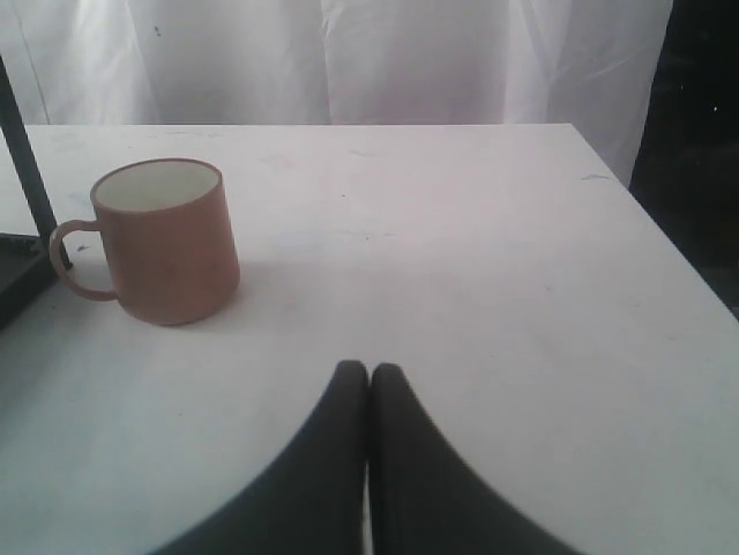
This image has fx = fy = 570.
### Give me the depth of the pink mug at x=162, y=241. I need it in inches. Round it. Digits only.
14

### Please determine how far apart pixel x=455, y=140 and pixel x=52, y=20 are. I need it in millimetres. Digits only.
545

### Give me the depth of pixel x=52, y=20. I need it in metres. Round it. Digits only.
0.75

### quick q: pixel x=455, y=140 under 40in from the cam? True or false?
True.

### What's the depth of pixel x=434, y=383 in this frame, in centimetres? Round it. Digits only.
35

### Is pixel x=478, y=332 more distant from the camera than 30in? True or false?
False.

